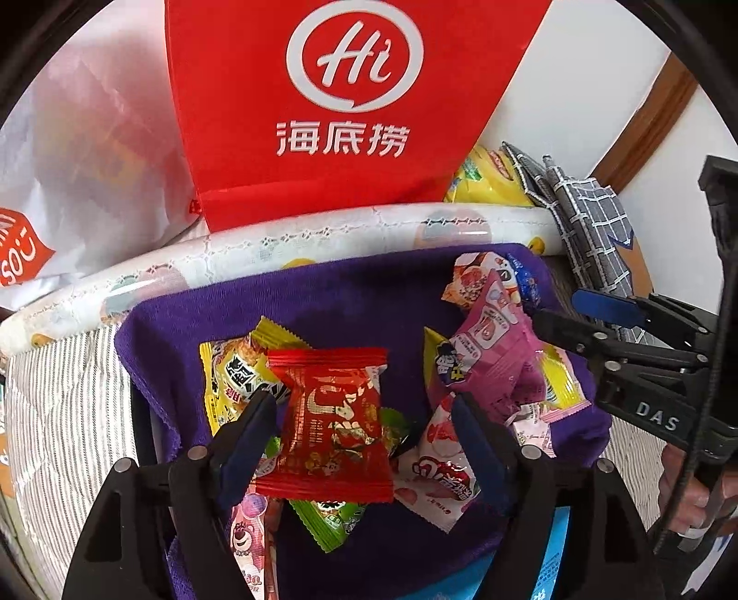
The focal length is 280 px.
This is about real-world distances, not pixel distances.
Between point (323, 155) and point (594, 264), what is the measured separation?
296 mm

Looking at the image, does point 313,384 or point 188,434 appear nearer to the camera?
point 313,384

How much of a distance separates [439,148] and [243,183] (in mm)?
155

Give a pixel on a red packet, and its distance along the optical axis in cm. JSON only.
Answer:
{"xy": [332, 416], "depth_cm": 10.4}

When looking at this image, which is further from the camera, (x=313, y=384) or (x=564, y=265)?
(x=564, y=265)

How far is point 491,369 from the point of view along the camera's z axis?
5.50 inches

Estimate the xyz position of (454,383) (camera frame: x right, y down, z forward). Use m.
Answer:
(0.053, 0.037, 0.158)

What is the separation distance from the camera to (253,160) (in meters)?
0.17

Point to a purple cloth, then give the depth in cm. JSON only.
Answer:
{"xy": [323, 314], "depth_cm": 19.4}

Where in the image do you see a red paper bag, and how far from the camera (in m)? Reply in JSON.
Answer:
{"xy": [351, 102], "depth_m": 0.144}

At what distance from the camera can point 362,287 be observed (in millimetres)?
199

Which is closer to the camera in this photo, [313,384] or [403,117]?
[313,384]

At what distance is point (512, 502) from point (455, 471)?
8.9 cm

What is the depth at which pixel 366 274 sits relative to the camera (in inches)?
7.68

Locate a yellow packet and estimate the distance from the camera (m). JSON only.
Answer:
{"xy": [231, 374], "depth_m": 0.124}

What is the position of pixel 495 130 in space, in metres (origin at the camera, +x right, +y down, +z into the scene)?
(0.181, -0.263, 0.296)

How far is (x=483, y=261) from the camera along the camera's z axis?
7.42 inches

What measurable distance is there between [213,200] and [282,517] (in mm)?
227

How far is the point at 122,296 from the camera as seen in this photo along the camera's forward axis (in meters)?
0.14

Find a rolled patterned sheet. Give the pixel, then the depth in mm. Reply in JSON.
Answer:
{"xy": [323, 236], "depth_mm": 185}

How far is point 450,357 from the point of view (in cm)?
16.6

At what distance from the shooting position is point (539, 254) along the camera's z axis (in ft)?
0.89
